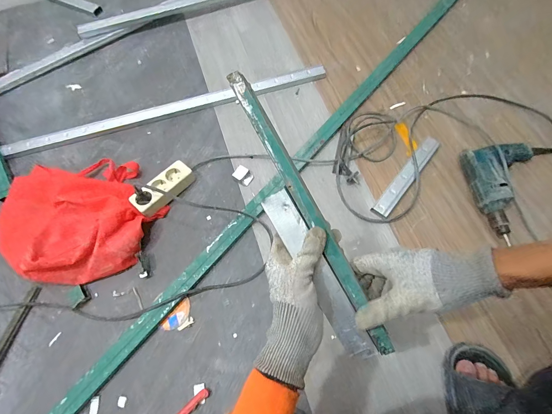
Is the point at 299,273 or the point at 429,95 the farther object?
the point at 429,95

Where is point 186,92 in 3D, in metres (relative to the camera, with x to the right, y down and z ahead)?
(-0.273, -0.350, 0.864)

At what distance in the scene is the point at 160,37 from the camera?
97.3 cm

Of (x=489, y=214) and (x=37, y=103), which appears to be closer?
(x=489, y=214)

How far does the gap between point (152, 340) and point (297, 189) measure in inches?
18.78

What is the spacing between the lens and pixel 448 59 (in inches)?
34.81

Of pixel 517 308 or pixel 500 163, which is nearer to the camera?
pixel 517 308

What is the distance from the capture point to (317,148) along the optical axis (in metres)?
0.73

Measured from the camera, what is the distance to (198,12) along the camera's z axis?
1.01 m

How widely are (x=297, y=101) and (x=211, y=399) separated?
0.77 meters

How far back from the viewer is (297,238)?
1.155ft

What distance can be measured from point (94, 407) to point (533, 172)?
3.632 feet

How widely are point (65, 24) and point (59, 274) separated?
93.7 centimetres

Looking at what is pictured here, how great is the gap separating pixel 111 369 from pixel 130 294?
0.14 meters

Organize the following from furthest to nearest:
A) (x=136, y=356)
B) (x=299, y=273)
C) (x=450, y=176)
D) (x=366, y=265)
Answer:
(x=450, y=176) → (x=136, y=356) → (x=366, y=265) → (x=299, y=273)

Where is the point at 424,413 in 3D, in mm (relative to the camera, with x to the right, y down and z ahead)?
(274, 380, 522)

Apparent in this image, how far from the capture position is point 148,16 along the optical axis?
3.330ft

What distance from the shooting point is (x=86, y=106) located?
0.86 m

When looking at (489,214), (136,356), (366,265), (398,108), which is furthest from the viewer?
(398,108)

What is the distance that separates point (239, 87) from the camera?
0.34 m

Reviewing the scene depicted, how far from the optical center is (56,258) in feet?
1.99

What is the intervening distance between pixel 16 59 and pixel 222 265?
1.04 metres

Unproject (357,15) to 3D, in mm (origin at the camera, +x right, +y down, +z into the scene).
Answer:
(289, -674, 999)
